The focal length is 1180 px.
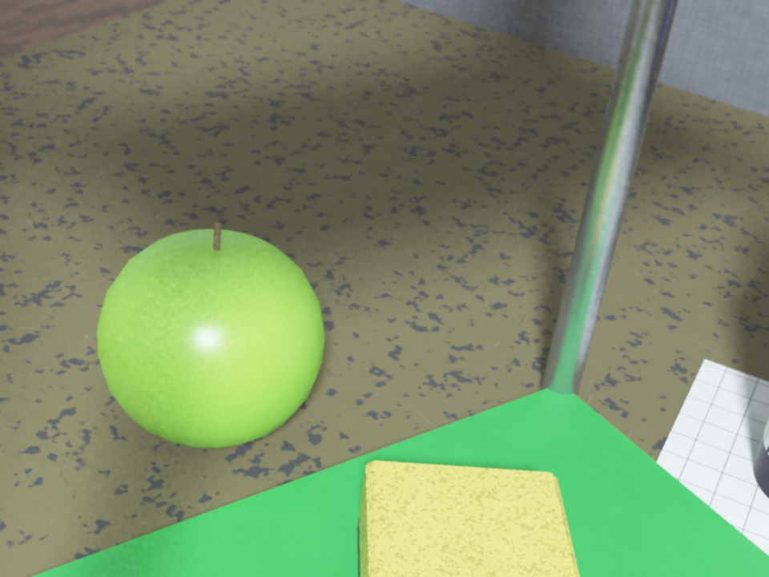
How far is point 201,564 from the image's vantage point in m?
0.383

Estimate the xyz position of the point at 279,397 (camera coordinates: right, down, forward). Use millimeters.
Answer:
(-37, 38, 413)

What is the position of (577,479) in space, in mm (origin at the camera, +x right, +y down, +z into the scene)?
(72, 71, 440)

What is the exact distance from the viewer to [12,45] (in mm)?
2497

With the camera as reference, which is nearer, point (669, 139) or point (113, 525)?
point (113, 525)

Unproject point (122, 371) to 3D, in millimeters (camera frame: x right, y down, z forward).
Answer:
(-90, 29, 408)

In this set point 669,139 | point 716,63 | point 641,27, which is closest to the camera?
point 641,27

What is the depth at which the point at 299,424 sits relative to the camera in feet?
1.511

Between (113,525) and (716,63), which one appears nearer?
(113,525)

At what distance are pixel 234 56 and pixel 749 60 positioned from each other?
345 mm

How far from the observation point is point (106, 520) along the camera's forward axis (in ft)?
1.330

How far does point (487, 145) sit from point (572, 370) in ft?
0.813

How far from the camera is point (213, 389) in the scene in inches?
15.73

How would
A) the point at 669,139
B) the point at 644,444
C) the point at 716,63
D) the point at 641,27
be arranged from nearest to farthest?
the point at 641,27 < the point at 644,444 < the point at 669,139 < the point at 716,63

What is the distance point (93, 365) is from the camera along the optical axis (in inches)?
18.77

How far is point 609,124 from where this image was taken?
0.423 m

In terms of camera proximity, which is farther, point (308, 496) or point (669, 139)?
point (669, 139)

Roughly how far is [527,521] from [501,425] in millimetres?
91

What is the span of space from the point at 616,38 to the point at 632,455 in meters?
0.460

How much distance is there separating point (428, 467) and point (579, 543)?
65 mm

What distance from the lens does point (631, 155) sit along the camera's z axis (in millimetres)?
426

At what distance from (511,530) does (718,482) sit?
12.7cm

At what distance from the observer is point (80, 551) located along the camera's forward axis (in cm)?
39.2
